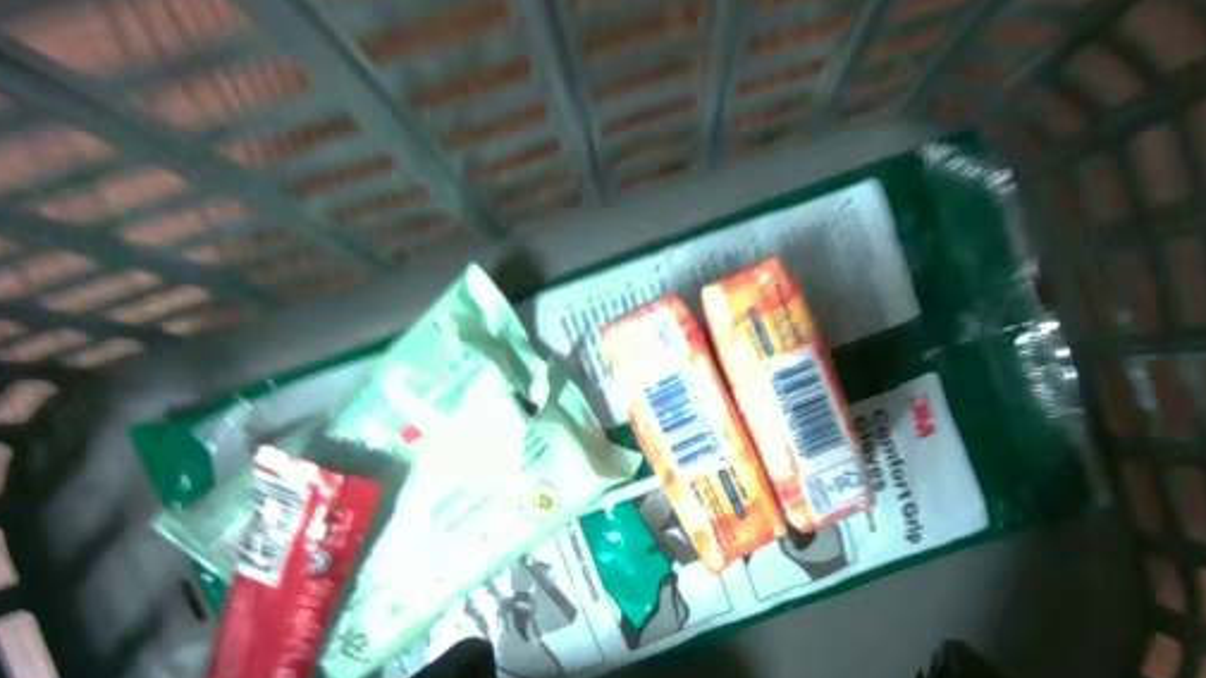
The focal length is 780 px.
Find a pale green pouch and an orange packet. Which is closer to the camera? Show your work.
Pale green pouch: pixel (471, 409), depth ≈ 23.7 cm
Orange packet: pixel (693, 442), depth ≈ 21.1 cm
Comparison: 21.1 < 23.7
Closer to the camera: orange packet
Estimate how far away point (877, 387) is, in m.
0.267
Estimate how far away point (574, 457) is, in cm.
24.2
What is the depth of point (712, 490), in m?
0.212
